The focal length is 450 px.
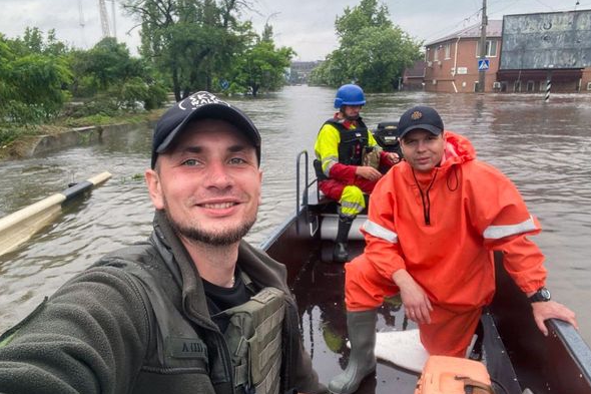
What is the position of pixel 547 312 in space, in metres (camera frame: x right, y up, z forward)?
(1.19, -0.54, 2.07)

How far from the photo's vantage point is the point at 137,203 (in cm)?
910

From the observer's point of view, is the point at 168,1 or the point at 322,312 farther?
the point at 168,1

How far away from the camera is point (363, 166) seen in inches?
183

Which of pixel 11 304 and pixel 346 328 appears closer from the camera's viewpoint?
pixel 346 328

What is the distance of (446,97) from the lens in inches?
1483

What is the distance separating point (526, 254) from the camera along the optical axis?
85.3 inches

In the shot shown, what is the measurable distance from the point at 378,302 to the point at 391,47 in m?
57.2

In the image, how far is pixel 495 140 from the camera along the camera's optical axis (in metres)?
14.9

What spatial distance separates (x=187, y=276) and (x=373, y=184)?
3867 millimetres

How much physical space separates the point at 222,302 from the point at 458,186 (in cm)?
152

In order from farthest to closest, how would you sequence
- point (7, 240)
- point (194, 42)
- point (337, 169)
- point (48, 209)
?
point (194, 42) → point (48, 209) → point (7, 240) → point (337, 169)

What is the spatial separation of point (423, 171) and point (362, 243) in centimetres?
255

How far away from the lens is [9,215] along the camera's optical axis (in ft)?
25.5

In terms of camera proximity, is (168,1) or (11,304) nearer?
(11,304)

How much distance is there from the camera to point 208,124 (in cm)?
132

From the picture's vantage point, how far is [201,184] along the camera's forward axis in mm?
1302

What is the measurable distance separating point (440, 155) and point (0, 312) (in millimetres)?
4761

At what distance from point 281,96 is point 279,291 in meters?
54.9

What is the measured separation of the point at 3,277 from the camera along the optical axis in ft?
18.6

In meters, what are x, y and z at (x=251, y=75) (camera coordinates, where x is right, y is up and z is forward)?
(-5.94, 16.55, 61.87)

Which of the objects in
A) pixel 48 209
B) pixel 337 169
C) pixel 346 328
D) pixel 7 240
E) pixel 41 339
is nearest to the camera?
pixel 41 339

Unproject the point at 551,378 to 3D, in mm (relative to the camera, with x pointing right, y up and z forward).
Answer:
(1187, -841, 2028)
